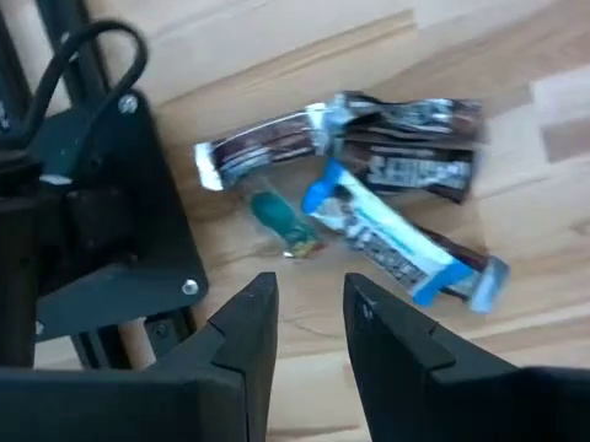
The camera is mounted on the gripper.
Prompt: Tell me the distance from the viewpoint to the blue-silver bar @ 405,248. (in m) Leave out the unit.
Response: 0.205

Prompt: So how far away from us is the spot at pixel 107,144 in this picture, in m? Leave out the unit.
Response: 0.216

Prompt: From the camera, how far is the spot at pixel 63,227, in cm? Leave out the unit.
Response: 16.9

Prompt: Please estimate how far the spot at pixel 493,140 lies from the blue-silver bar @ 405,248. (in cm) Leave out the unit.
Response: 7.6

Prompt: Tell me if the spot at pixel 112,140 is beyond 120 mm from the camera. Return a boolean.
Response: True

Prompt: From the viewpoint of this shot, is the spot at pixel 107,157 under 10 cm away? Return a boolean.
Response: False

